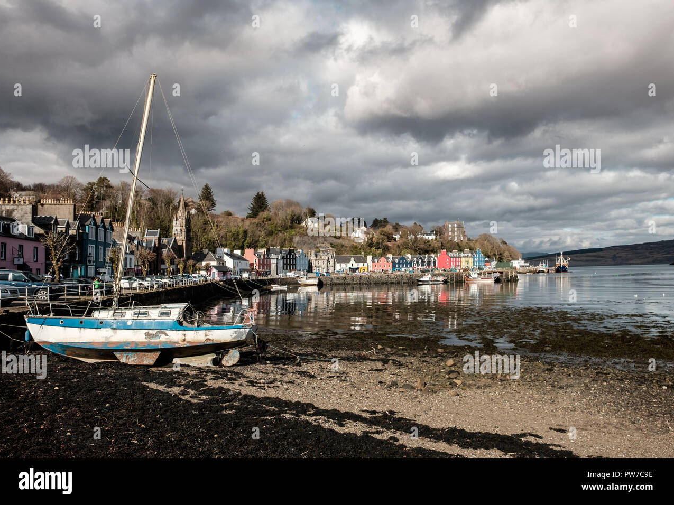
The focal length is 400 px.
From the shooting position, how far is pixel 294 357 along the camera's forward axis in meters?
23.3

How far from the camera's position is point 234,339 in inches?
780

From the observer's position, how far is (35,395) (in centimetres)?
1437

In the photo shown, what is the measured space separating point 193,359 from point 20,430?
897 cm

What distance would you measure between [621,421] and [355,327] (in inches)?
961

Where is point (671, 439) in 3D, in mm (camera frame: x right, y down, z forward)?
(9988, 5601, 12117)

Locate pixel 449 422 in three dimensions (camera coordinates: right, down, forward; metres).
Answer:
(3.61, 5.47, 12.98)

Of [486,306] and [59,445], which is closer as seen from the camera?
[59,445]

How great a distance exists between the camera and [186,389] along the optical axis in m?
16.0

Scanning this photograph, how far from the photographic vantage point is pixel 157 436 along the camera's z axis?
11145 millimetres

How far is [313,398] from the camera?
1536 cm

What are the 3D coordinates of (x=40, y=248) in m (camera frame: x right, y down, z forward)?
(-35.26, -0.45, 48.10)

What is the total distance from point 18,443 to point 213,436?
4.80m

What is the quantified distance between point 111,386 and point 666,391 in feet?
74.4

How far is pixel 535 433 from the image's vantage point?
12291 mm

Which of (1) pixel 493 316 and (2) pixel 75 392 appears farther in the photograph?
(1) pixel 493 316

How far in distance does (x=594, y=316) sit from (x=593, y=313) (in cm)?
280

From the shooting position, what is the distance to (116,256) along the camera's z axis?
58.3 meters

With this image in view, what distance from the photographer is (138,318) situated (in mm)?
19326
